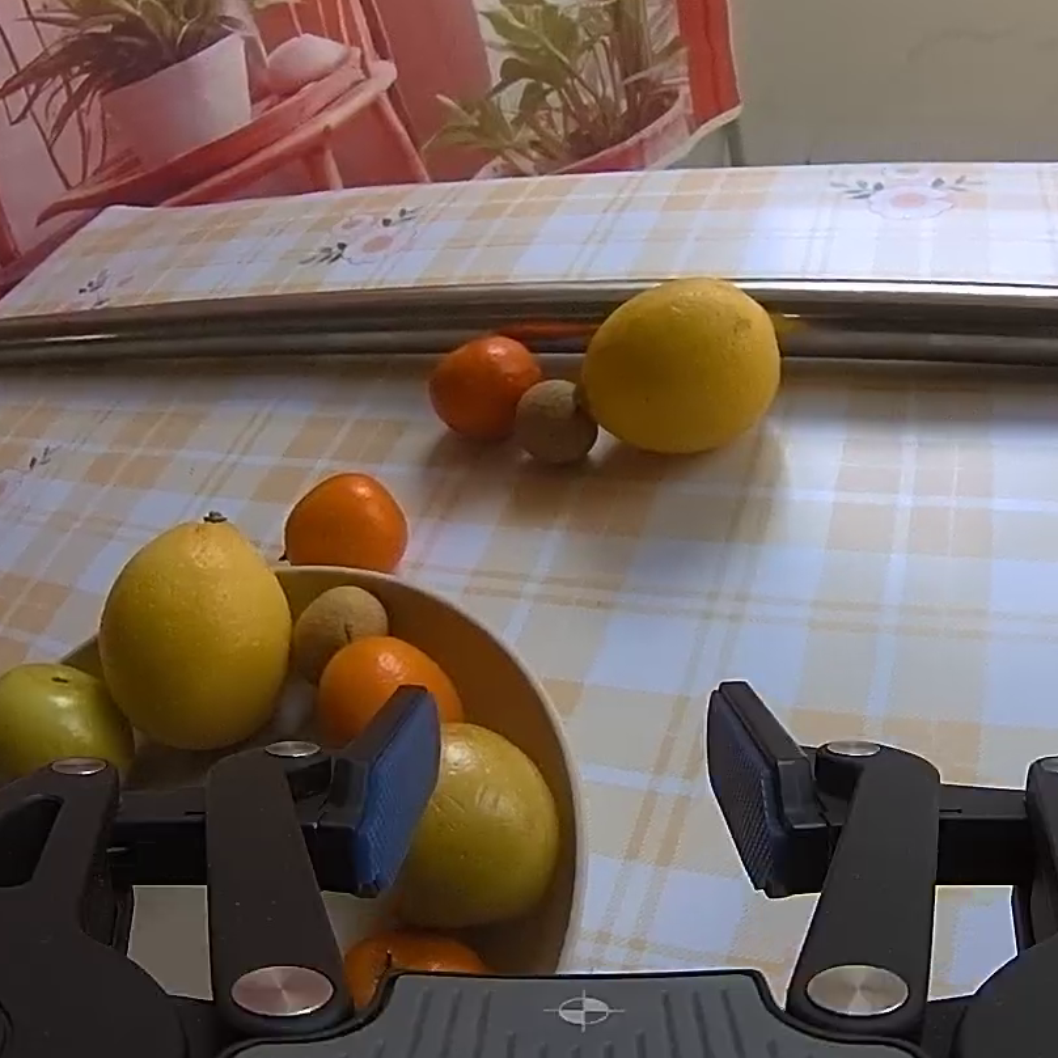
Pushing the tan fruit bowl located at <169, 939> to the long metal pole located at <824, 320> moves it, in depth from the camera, farther
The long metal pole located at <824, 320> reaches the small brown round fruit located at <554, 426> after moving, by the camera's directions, 9.3 centimetres to the left, 3.7 centimetres down and 0.6 centimetres back.
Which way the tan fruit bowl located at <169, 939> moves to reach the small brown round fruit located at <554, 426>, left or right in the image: right.
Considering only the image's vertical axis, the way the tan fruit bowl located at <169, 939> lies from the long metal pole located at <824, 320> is down.
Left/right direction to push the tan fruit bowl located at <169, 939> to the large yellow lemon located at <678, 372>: right.
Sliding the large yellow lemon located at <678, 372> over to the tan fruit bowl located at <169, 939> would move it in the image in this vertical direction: down.
